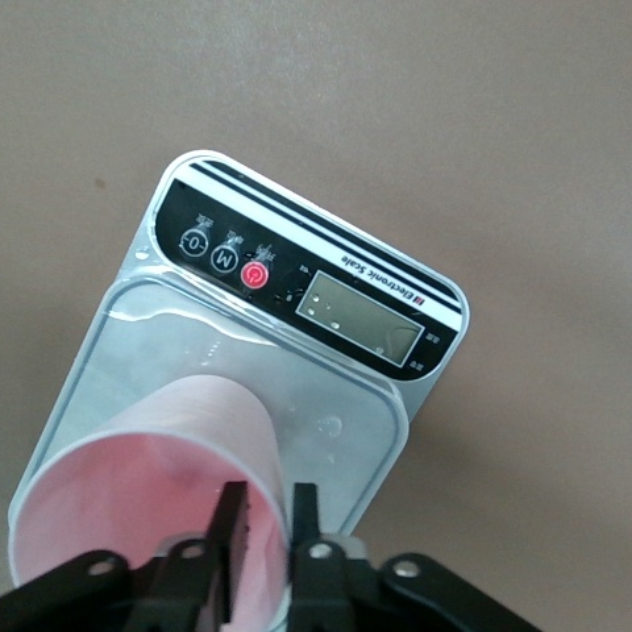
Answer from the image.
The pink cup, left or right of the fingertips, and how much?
5.6 cm left
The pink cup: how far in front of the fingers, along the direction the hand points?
4.6 cm
